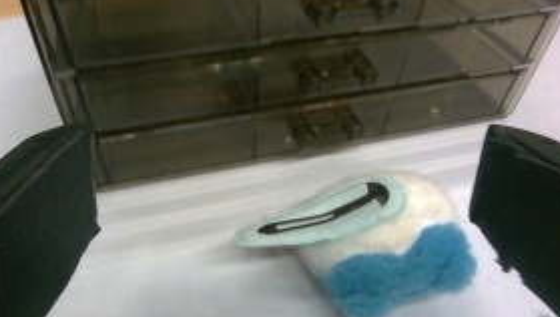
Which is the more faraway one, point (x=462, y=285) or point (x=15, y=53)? point (x=15, y=53)
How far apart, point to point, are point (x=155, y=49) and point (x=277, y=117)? roughly 3 inches
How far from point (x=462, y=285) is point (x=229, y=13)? roughly 5 inches
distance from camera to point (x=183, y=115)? roughly 7 inches
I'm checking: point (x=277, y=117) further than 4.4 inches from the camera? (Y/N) Y
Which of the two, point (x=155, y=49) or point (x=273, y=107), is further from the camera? point (x=273, y=107)
